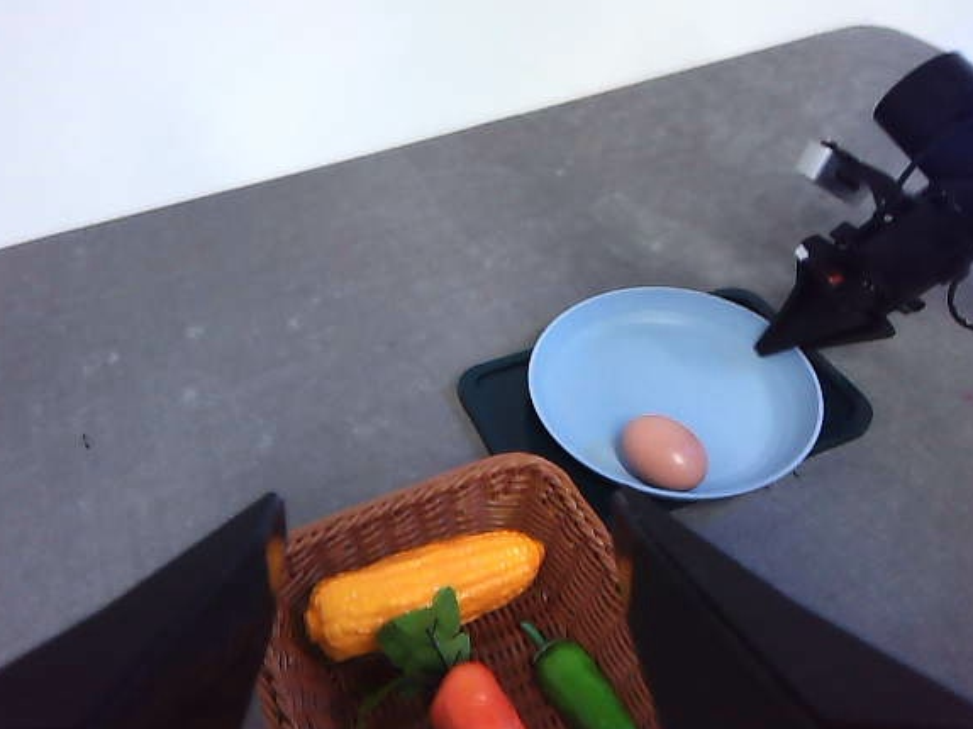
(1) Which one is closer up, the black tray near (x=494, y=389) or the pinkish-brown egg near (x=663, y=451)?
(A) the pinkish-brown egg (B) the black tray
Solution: (A)
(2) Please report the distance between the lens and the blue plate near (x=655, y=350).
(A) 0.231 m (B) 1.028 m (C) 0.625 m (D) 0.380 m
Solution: (C)
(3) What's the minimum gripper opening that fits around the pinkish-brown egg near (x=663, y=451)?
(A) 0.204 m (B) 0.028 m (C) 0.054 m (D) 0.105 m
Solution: (C)
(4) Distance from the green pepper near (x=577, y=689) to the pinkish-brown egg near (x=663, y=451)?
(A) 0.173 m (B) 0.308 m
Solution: (A)
